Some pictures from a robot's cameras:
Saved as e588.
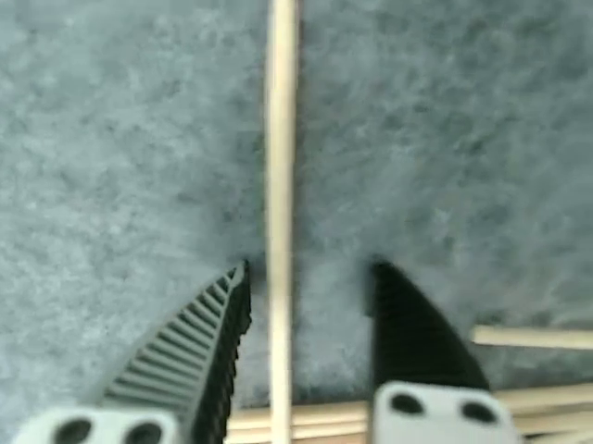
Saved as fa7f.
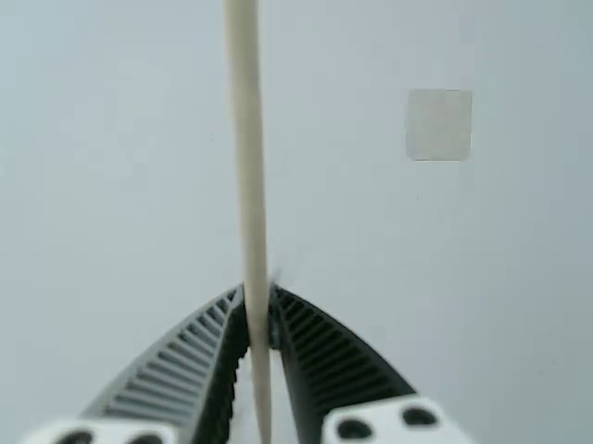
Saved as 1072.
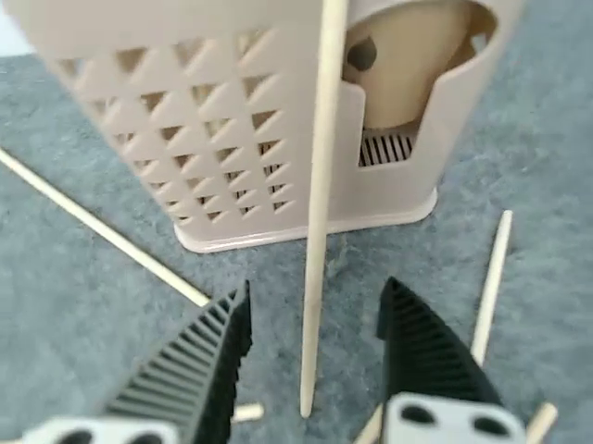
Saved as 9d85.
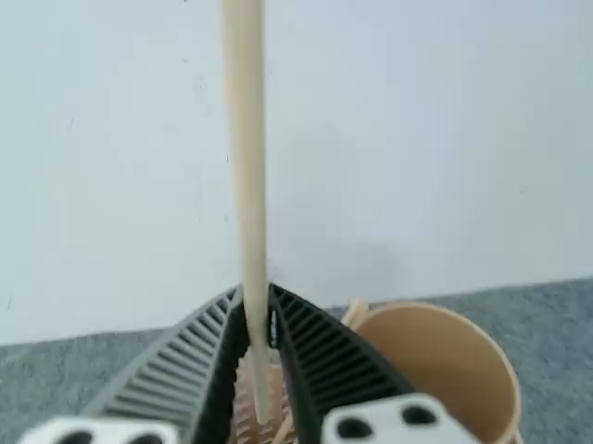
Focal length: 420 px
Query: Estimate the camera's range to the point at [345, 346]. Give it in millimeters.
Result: 98
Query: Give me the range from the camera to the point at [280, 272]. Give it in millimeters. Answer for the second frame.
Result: 348
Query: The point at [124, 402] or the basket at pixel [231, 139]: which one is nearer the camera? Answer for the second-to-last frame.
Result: point at [124, 402]
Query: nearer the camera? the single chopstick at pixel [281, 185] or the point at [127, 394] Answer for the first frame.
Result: point at [127, 394]
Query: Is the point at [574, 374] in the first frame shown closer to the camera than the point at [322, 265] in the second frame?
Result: yes
